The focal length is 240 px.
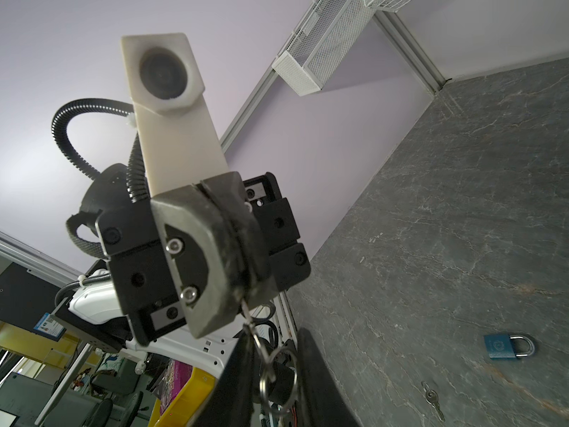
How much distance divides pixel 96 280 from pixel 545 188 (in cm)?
63.3

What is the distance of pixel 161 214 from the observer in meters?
0.103

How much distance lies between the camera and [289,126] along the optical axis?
659mm

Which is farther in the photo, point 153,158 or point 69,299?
point 69,299

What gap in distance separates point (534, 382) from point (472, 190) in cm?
26.9

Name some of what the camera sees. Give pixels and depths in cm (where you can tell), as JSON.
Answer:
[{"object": "blue padlock", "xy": [506, 345], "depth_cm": 28.7}, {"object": "key", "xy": [259, 346]}]

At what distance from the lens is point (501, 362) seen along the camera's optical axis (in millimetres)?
290

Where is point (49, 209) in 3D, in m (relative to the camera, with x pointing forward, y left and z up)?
(0.601, 0.612, 0.011)

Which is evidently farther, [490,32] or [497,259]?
[490,32]

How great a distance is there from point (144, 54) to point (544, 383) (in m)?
0.430

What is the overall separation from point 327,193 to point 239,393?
2.250ft

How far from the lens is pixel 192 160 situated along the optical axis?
122 millimetres

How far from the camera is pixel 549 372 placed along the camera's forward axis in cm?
25.9

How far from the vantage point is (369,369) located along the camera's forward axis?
407 mm

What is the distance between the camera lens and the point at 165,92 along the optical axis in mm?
118

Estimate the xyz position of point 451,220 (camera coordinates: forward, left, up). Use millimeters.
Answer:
(431, -291, -10)

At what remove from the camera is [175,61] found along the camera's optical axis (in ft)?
0.387

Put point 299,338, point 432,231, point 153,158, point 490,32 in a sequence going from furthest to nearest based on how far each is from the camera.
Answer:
point 490,32 > point 432,231 > point 153,158 > point 299,338
